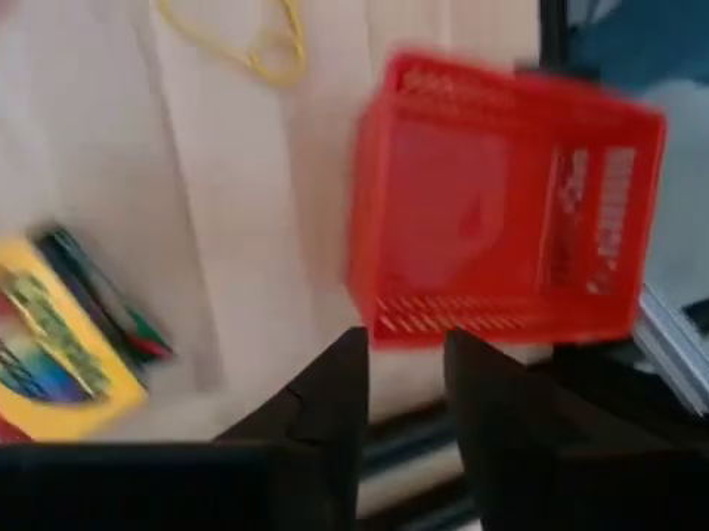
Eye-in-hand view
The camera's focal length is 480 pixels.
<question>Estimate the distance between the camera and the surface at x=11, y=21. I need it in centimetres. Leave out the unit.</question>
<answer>16.8</answer>
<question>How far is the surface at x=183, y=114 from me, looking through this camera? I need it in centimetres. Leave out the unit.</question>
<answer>19.4</answer>
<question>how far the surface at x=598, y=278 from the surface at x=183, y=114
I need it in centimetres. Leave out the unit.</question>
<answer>21.8</answer>
